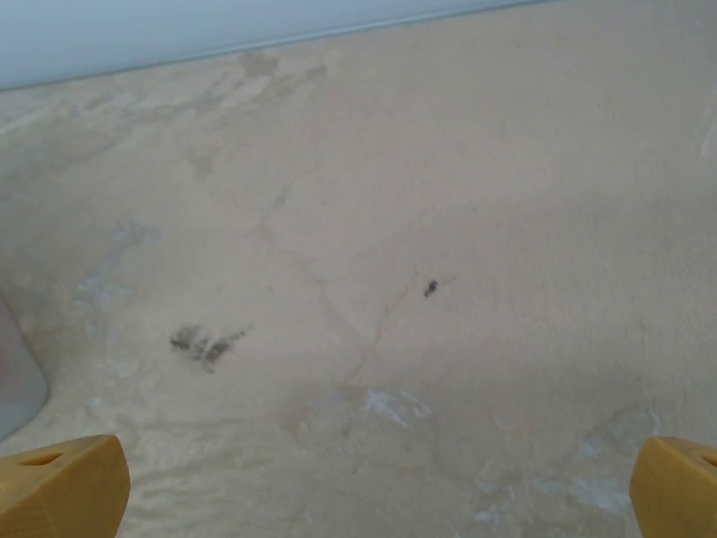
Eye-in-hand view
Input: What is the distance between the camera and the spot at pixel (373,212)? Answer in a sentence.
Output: The spot at pixel (373,212) has a depth from the camera of 247 millimeters.
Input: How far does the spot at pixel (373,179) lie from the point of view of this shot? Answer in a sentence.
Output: The spot at pixel (373,179) lies at roughly 264 millimeters from the camera.
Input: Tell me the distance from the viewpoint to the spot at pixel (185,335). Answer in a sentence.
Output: The camera's distance to the spot at pixel (185,335) comes out to 218 millimeters.
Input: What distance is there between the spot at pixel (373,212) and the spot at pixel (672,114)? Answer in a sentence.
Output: The actual distance between the spot at pixel (373,212) and the spot at pixel (672,114) is close to 164 millimeters.
